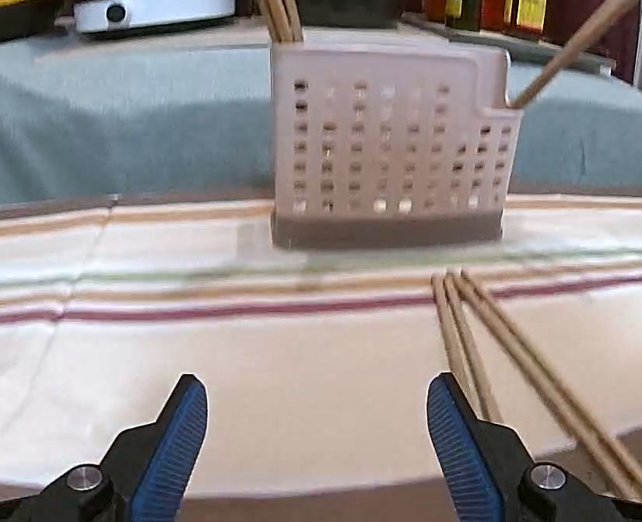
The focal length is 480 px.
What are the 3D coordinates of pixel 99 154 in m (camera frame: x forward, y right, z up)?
(0.513, -0.260, 0.126)

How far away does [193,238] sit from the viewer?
36.4 centimetres

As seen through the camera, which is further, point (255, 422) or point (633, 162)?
point (633, 162)

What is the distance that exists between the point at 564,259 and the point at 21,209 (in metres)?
0.50

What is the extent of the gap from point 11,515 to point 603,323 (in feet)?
1.07

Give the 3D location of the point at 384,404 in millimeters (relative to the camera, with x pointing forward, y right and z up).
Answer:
(226, 31, -70)

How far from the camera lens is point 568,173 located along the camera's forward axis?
1.969ft

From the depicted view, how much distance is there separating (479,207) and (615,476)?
9.09 inches

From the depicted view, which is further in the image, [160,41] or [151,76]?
[160,41]

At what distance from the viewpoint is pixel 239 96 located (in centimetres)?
51.9

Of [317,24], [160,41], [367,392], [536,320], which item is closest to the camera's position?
[367,392]

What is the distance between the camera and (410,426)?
21.3 cm

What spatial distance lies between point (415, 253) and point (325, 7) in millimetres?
459

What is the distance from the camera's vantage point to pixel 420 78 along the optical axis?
29.3 centimetres

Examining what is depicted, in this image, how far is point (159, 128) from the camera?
1.681 ft

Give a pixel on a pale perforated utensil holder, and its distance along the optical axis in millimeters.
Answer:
(388,152), 321 millimeters

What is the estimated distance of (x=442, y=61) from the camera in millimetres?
288

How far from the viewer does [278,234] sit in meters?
0.35
